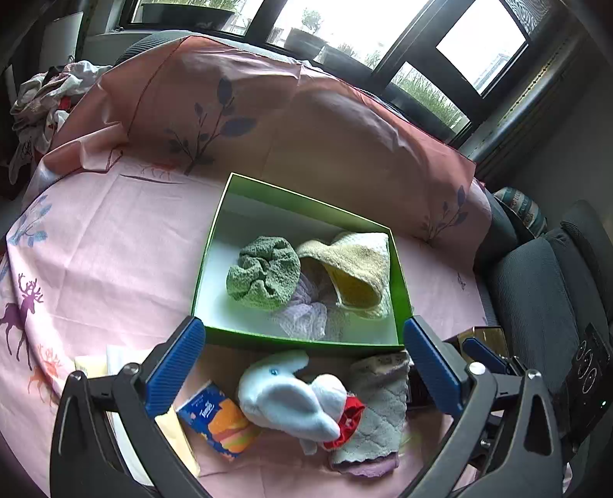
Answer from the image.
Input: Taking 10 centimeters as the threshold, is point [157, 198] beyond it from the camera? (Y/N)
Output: Y
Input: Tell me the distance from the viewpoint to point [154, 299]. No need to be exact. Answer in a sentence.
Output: In this image, the depth of point [154, 299] is roughly 22 centimeters.
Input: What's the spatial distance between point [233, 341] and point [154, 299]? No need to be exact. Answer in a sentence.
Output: In the real scene, point [233, 341] and point [154, 299] are separated by 11 centimeters, point to point.
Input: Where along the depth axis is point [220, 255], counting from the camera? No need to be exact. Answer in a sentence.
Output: Point [220, 255] lies at roughly 29 centimeters from the camera.
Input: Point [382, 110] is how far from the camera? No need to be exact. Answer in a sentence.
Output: Point [382, 110] sits 44 centimeters from the camera.
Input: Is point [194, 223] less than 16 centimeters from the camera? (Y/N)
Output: N
